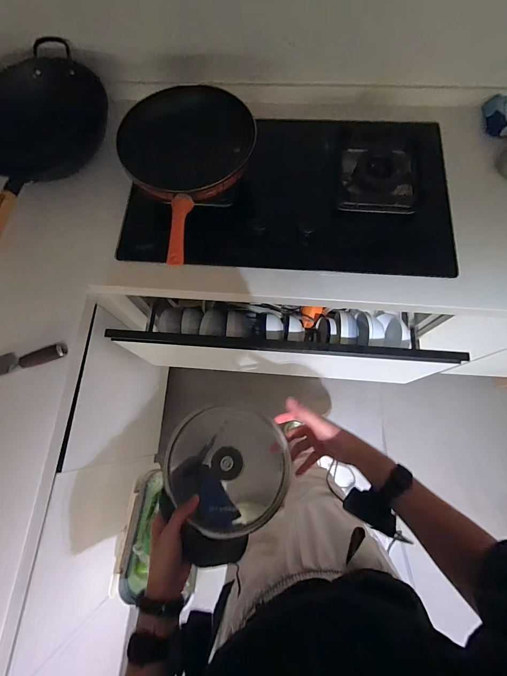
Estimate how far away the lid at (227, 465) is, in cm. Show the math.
Opposite edges: (227, 407), (227, 539)
True size ≈ 20.0 cm
Apparent size = 539 − 407 = 132 px
Focal length ≈ 310 px
Depth = focal length × true size ÷ apparent size = 310 × 20.0 ÷ 132 = 47.0 cm
